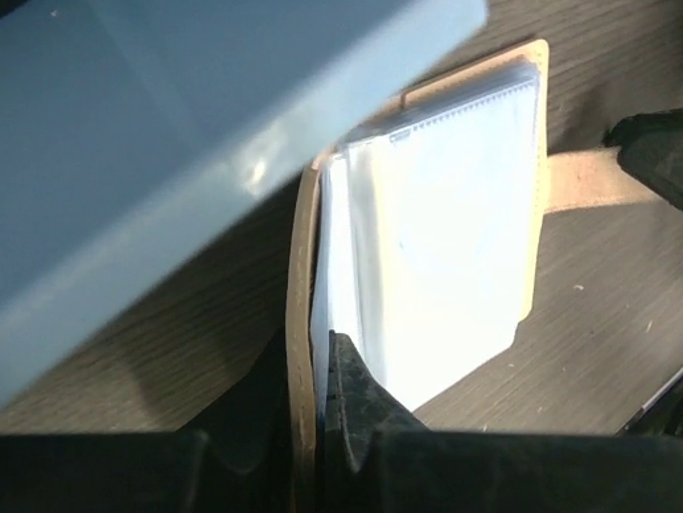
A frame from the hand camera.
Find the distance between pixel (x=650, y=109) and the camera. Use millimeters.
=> 237 mm
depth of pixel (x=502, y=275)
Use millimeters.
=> 191 mm
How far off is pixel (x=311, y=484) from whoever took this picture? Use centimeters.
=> 9.1 cm
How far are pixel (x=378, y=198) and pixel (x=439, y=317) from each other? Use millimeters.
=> 52 mm
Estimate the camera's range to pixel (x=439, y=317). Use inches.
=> 7.0 in
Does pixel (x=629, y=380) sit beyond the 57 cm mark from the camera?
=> no
